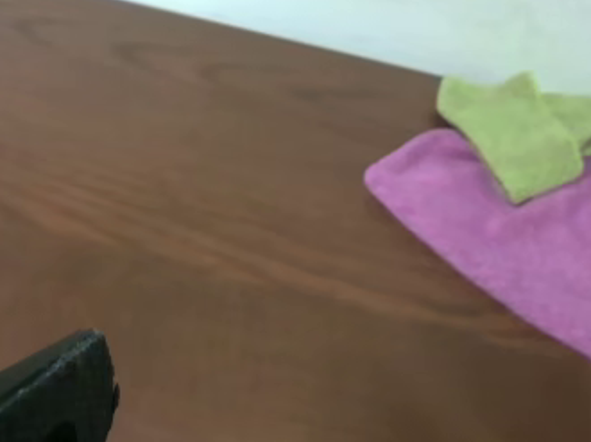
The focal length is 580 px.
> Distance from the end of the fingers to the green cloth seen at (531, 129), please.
44.4 cm
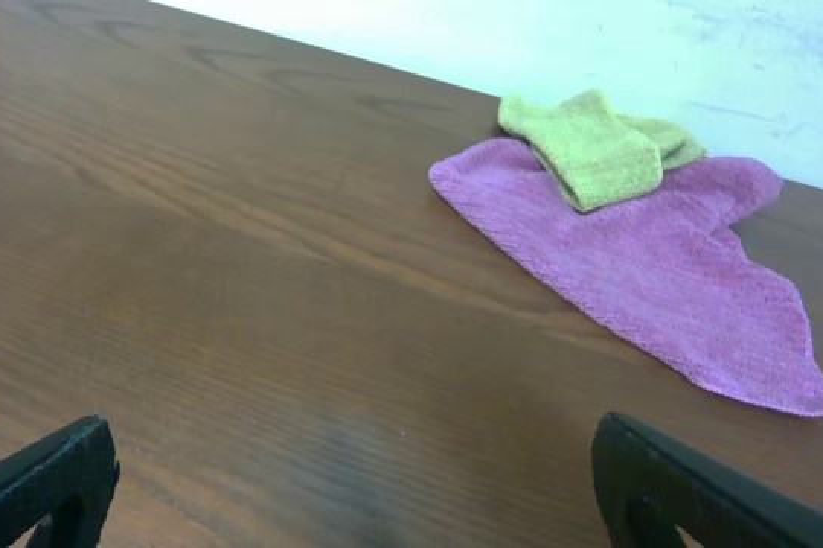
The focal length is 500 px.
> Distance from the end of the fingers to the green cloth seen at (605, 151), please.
39.4 cm
